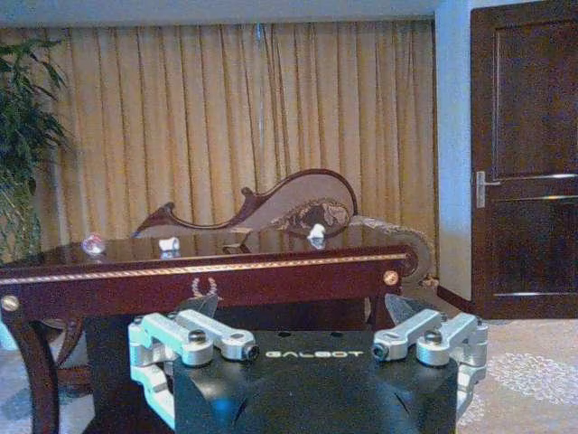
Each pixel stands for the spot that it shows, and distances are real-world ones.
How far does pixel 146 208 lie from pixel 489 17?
9.353 ft

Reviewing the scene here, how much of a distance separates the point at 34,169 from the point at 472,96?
3362 millimetres

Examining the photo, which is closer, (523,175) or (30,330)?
(30,330)

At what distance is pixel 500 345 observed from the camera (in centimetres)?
197.2

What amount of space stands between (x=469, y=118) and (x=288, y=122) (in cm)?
141.0

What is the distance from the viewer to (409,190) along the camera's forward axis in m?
3.203

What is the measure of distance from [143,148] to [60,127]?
61.5cm

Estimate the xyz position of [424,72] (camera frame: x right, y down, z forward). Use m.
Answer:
(1.235, -1.296, 3.117)

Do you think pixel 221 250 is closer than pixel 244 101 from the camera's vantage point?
Yes

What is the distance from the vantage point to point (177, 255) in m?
1.016

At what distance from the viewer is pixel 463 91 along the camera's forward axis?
2.354 m

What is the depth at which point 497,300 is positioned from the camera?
2.311 m

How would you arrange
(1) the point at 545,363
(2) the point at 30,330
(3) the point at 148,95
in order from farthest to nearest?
(3) the point at 148,95 → (1) the point at 545,363 → (2) the point at 30,330

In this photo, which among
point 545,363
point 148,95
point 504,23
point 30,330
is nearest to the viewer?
point 30,330

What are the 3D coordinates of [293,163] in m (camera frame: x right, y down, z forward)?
(0.073, -0.487, 3.099)

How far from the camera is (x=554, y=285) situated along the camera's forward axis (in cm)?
226.6

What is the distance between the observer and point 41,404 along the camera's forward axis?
103.4cm

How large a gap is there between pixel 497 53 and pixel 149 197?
2.760 meters

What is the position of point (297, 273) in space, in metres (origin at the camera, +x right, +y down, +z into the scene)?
(0.034, 0.155, 1.003)

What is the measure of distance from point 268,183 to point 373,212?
0.993 metres

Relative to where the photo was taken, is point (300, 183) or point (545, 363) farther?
point (300, 183)

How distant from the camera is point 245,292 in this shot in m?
1.003

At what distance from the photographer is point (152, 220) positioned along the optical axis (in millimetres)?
2519
